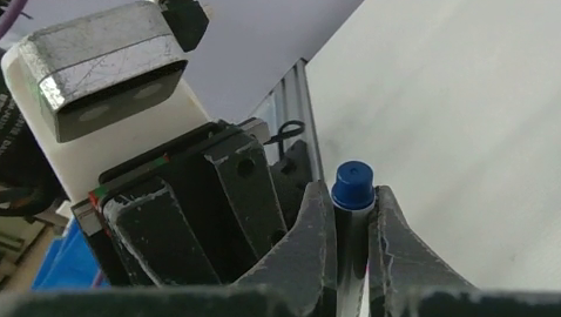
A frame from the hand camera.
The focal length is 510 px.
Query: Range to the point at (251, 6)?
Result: 757 mm.
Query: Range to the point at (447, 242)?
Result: 351 mm.
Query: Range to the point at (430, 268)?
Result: 83 mm.
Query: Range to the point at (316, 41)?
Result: 791 mm.
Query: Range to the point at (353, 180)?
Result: 122 mm.
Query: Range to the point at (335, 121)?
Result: 593 mm.
